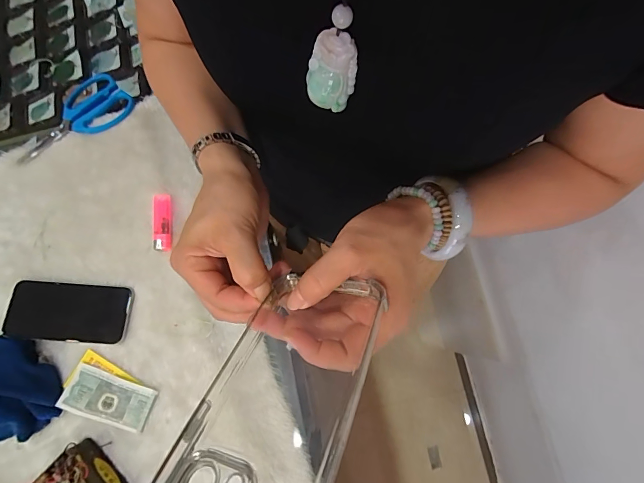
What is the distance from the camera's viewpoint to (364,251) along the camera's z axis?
22.6 centimetres

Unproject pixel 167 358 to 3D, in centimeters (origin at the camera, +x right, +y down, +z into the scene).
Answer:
(-20.4, 15.4, 47.5)

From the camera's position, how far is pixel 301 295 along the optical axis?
238mm

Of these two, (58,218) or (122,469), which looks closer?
(122,469)

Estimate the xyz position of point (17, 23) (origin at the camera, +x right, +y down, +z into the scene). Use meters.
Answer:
(-0.636, -0.456, 0.741)

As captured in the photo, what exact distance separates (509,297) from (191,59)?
83.6 centimetres

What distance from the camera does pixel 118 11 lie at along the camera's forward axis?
0.703m

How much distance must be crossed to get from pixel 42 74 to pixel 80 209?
0.378 metres

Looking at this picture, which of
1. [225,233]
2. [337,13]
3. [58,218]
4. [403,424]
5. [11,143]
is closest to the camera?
[337,13]

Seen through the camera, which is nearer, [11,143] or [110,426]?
[110,426]

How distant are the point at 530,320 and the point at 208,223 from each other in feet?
2.681

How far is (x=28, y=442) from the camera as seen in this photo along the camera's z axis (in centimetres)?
45.0

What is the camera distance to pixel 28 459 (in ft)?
1.469

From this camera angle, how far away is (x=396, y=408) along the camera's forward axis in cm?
126.0

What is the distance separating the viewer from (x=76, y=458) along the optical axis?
1.365ft

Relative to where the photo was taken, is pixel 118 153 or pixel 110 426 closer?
pixel 110 426

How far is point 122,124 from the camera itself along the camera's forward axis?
0.545 meters

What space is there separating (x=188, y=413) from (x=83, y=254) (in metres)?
0.263

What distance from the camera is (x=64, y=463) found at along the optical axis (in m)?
0.417

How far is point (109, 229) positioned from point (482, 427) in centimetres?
128.9

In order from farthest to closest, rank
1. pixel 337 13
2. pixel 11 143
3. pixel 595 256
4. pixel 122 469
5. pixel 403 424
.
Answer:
pixel 403 424
pixel 11 143
pixel 595 256
pixel 122 469
pixel 337 13

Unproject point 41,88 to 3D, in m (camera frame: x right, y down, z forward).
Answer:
(-0.547, -0.299, 0.694)

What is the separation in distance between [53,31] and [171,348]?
71.0 cm
